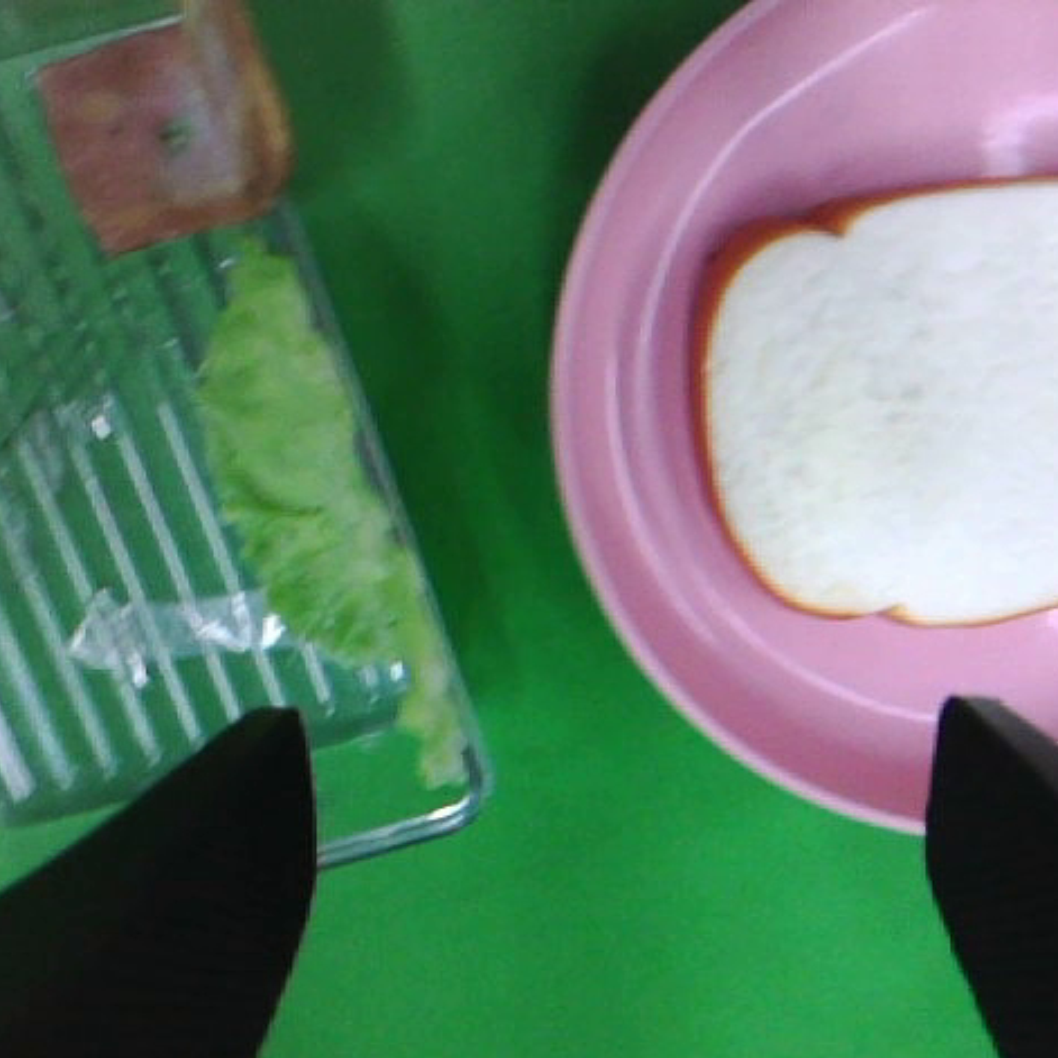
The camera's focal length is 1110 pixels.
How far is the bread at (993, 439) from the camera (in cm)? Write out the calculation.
Physical size ≈ 9.9 cm
Edges: (978, 185), (1004, 616)
Size in pixels = √((1004 - 978)² + (616 - 185)²) = 432 px
Distance = focal length × physical size / size in pixels = 1110 × 9.9 / 432 = 25.4 cm
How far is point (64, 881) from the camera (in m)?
0.08
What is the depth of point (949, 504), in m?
0.25
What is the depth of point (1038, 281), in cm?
24.2
